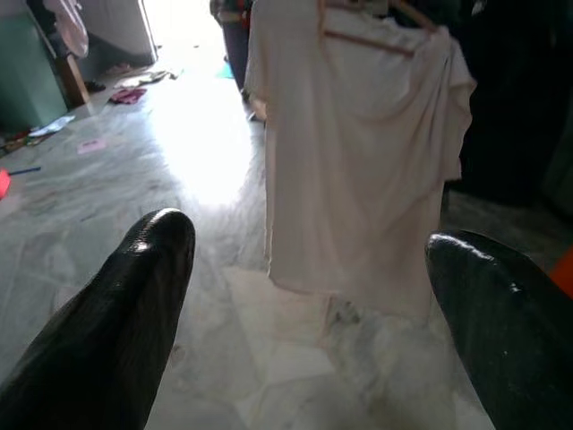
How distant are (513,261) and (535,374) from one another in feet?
0.07

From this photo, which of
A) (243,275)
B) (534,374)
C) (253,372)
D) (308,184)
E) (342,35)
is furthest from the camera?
(243,275)

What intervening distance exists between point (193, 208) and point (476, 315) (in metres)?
1.31

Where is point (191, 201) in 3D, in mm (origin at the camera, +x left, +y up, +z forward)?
(369, 44, 1369)

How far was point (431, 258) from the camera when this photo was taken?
0.324 feet

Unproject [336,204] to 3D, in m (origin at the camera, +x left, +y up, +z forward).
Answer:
(-0.090, 0.015, 0.677)

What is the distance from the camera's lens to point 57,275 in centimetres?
110.4

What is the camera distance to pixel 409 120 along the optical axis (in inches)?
20.19

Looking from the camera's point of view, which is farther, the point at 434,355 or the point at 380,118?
the point at 434,355

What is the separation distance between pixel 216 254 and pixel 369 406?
0.61 meters

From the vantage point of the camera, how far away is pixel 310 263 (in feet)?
2.55

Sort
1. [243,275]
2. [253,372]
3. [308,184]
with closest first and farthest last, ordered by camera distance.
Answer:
[308,184]
[253,372]
[243,275]

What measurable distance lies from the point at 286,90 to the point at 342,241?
0.30 m

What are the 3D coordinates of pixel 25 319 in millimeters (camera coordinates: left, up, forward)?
(718, -292, 979)

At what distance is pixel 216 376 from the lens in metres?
0.84

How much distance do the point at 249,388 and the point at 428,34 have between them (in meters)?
0.77

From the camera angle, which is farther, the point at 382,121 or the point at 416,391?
the point at 416,391

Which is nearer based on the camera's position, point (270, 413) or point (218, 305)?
point (270, 413)

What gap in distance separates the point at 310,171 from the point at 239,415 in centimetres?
55.0

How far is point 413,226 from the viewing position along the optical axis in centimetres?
62.2

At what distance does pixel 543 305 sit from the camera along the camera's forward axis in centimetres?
6.3

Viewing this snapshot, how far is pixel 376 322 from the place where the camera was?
36.30 inches

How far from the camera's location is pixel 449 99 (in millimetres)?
486
